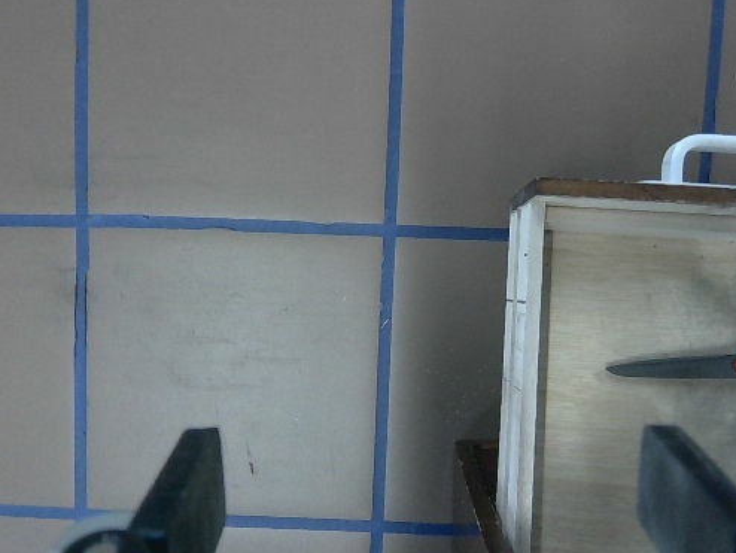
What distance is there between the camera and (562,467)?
415 millimetres

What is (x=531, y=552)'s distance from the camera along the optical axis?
0.412 metres

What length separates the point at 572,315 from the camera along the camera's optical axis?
1.344 feet

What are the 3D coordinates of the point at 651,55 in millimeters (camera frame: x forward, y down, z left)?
(528, -170, -218)

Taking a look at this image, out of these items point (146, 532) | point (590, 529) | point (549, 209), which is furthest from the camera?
point (590, 529)

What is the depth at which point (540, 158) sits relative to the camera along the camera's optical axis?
0.532 meters

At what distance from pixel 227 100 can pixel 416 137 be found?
0.489 ft

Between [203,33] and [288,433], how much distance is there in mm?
317

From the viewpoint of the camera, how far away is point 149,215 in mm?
539

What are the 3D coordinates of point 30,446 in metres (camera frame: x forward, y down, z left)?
(0.549, 0.134, 0.266)

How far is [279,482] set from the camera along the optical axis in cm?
54.6

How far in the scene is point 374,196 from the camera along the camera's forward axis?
535 millimetres

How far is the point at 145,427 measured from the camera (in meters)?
0.546

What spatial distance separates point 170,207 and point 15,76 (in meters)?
0.158

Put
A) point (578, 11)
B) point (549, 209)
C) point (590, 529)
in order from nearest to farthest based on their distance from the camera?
point (549, 209)
point (590, 529)
point (578, 11)

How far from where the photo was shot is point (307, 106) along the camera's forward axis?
53.3 centimetres

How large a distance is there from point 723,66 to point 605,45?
0.303 feet

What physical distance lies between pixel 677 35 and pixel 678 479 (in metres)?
0.494

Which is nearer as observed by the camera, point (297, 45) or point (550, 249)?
point (550, 249)

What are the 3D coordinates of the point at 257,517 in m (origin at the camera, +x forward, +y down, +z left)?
(0.547, 0.190, 0.087)

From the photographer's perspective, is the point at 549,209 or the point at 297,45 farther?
the point at 297,45

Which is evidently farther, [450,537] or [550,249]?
[450,537]

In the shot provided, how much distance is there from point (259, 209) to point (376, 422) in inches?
7.46
